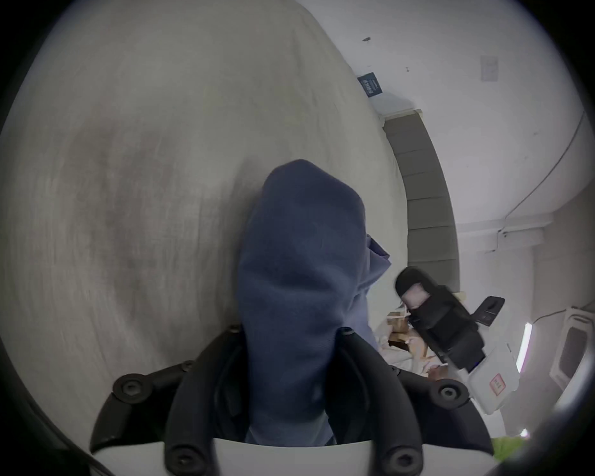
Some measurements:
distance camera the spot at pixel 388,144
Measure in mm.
approximately 852 mm
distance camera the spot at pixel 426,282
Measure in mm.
approximately 148 mm
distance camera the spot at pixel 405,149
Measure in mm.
approximately 881 mm
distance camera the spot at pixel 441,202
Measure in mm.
approximately 733 mm
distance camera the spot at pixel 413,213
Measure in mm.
approximately 819 mm
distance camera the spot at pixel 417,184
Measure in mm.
approximately 823 mm
